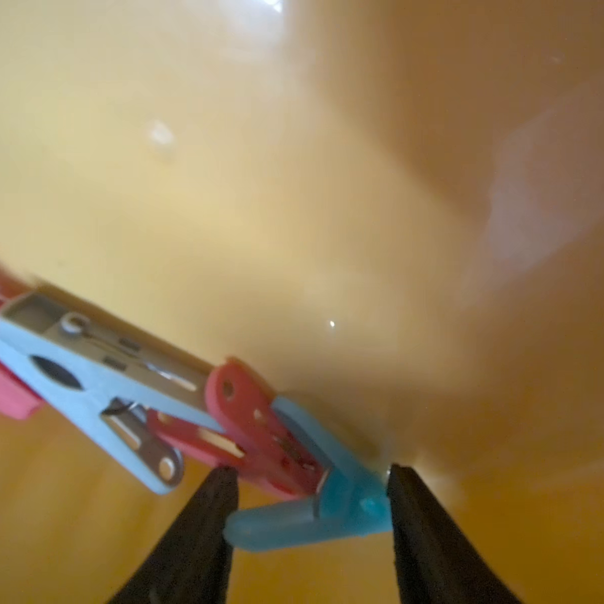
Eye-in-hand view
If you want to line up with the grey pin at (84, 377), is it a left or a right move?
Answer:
left
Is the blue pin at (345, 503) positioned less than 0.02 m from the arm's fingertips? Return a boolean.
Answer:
true
